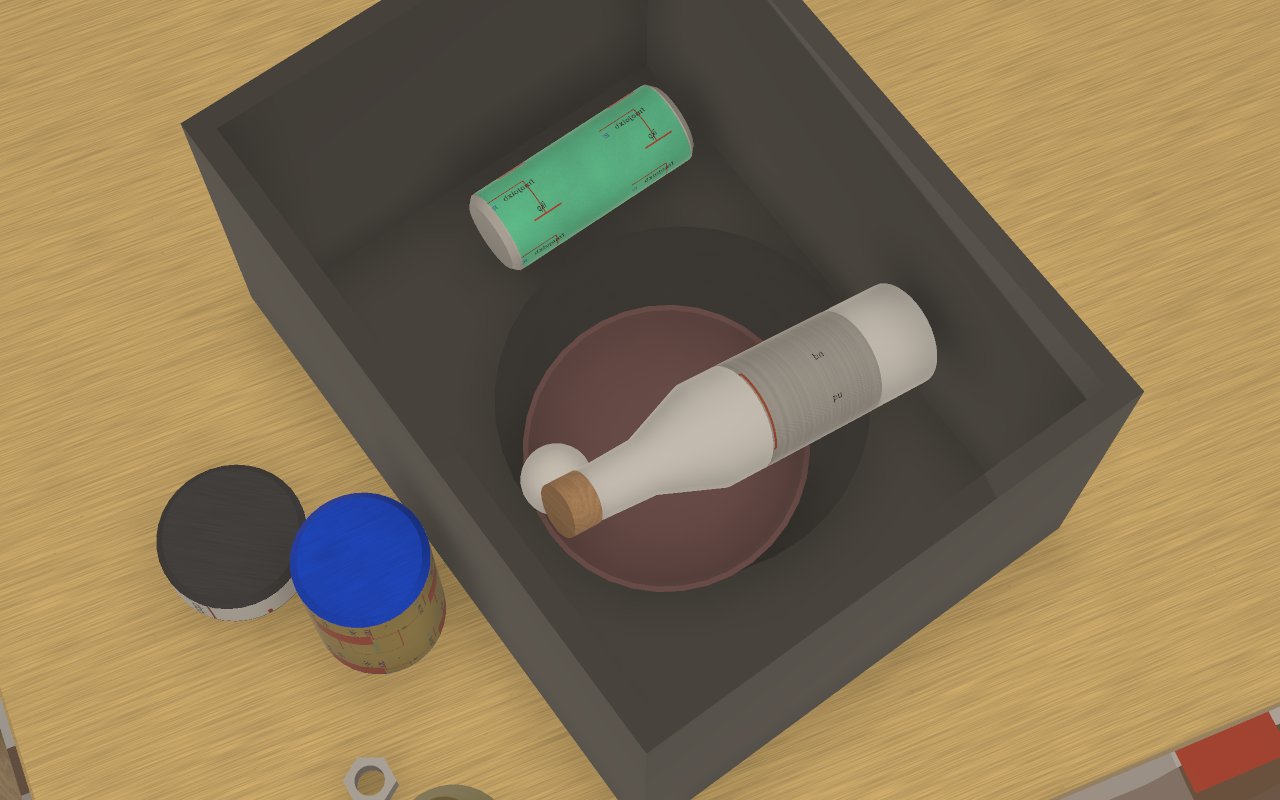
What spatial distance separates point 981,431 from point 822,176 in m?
0.172

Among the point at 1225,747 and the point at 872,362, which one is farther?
the point at 1225,747

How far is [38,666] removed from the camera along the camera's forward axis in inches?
47.81

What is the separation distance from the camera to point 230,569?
1.199m

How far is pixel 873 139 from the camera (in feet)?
3.641

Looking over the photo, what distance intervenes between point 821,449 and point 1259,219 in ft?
1.040

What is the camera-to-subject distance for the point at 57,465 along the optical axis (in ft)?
4.125

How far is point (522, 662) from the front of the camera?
3.921 ft

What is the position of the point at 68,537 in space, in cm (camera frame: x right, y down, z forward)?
(-33.1, 8.0, 124.2)

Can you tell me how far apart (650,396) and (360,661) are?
224 mm

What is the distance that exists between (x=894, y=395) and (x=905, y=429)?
10.4cm

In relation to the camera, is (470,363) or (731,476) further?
(470,363)

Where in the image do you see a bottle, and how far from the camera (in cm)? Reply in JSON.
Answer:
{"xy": [757, 407], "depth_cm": 110.7}

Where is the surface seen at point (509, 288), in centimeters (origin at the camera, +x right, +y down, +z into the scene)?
(-7.9, -6.7, 129.6)

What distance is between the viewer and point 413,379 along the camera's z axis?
1.275 metres

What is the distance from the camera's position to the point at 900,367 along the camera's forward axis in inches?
45.34

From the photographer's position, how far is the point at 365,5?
136.9 cm

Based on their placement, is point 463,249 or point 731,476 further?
point 463,249
